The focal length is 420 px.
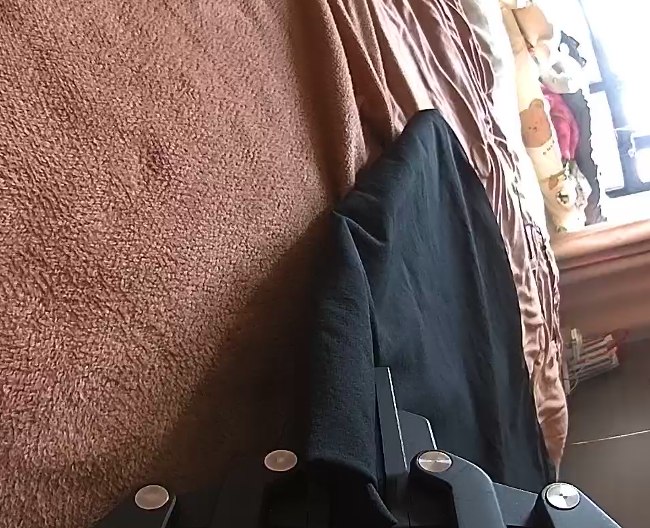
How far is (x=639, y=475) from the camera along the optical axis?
1180mm

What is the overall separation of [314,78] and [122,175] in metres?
0.131

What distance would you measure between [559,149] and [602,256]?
485mm

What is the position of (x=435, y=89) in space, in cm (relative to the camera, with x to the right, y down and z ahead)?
(12.6, -20.5, 44.2)

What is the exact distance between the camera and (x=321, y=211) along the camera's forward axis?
0.600ft

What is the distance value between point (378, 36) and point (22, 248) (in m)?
0.324

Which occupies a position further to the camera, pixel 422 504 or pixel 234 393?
pixel 234 393

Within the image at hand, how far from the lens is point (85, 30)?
0.291 feet

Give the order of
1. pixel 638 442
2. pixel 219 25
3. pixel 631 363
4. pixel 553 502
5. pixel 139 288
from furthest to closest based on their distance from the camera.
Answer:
pixel 631 363, pixel 638 442, pixel 219 25, pixel 139 288, pixel 553 502

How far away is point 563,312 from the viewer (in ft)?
5.517

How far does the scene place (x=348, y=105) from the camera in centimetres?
20.5

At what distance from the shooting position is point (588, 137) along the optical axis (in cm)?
149.9

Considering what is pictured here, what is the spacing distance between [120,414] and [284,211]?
3.86 inches

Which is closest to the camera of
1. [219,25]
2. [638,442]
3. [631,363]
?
[219,25]

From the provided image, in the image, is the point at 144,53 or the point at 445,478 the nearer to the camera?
the point at 445,478

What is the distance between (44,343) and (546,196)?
5.929 feet

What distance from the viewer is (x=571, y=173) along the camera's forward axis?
1522mm

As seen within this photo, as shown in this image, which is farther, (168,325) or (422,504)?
(168,325)

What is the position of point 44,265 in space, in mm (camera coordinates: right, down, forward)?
(-61, 0, 75)

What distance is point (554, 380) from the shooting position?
735mm

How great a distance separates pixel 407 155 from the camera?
8.86 inches

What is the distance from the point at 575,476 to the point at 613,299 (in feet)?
2.667

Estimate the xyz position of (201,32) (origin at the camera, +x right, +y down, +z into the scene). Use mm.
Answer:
(-47, -86, 133)
